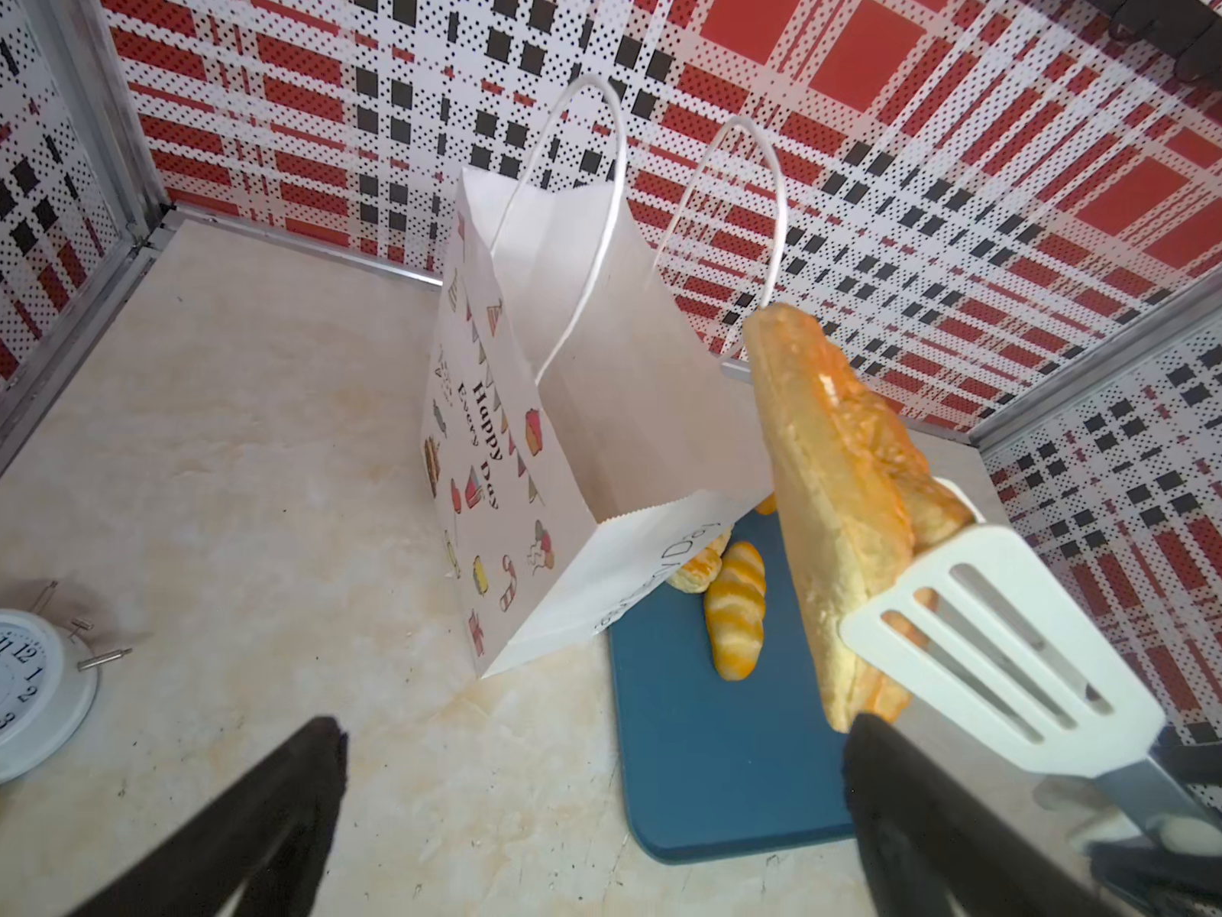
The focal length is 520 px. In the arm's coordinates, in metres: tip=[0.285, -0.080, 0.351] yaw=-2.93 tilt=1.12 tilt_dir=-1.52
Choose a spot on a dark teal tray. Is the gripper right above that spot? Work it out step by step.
Dark teal tray: at (728, 750)
Going straight down, the gripper lands at: (427, 830)
Offset right in the image ≈ 0.243 m
Offset up in the image ≈ 0.055 m
Image right, in the arm's axes = (cos(yaw), sin(yaw)) = (cos(-2.93), sin(-2.93)) = (-0.978, -0.210)
Image up, in the arm's axes = (-sin(yaw), cos(yaw)) = (0.210, -0.978)
Move = offset right · image right + offset up · image up = 0.243 · (-0.978, -0.210) + 0.055 · (0.210, -0.978) = (-0.226, -0.105) m
New position = tip + move = (0.285, -0.080) + (-0.226, -0.105) = (0.059, -0.185) m
Distance to move = √((-0.226)² + (-0.105)²) = 0.249 m
Lined up (within 0.02 m)? 0.249 ≥ 0.02, so no
